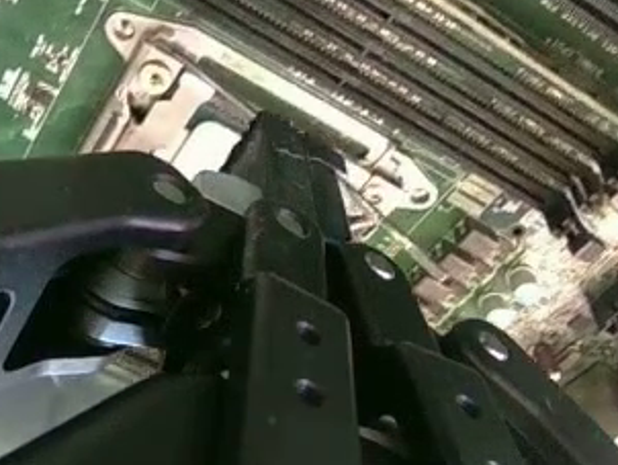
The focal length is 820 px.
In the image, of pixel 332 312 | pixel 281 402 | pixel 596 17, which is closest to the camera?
pixel 281 402

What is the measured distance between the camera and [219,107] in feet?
0.691

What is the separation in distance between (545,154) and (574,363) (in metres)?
0.086

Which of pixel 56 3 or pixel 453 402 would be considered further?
pixel 56 3

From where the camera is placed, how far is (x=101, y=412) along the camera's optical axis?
0.252 feet

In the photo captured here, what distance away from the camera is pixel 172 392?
0.084 m

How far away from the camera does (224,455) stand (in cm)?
7.4

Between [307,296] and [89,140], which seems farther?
[89,140]

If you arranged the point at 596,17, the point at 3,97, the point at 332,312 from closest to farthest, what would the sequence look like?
the point at 332,312 < the point at 596,17 < the point at 3,97

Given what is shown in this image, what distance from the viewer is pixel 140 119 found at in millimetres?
212

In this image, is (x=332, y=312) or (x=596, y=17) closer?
(x=332, y=312)

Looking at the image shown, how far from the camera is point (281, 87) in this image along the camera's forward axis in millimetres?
211

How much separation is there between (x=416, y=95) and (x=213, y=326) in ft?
0.416

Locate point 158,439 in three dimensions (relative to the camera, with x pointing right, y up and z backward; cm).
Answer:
(-1.4, -2.0, -7.7)

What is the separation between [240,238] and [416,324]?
27mm

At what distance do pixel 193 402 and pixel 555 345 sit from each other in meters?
0.210

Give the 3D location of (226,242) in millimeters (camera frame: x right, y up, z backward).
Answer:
(-12, -1, -116)

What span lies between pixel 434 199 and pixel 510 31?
53 millimetres

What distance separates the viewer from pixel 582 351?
27.1cm

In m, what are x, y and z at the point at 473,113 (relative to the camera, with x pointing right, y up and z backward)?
(0.042, 0.031, -0.214)

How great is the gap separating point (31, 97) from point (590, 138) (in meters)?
0.148

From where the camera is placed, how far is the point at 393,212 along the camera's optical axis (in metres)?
0.238

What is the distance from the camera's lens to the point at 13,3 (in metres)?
0.197
